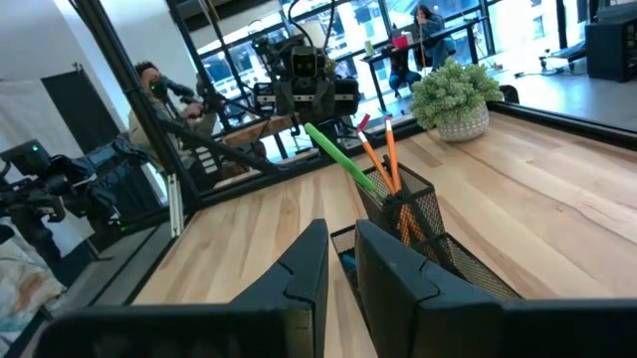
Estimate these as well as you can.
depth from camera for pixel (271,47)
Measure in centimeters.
58.6 cm
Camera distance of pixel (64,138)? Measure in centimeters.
275.5 cm
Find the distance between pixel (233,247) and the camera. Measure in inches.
21.6 in
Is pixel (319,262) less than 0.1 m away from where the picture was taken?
yes
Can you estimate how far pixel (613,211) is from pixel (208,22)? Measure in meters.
4.432 m
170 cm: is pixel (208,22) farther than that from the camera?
yes
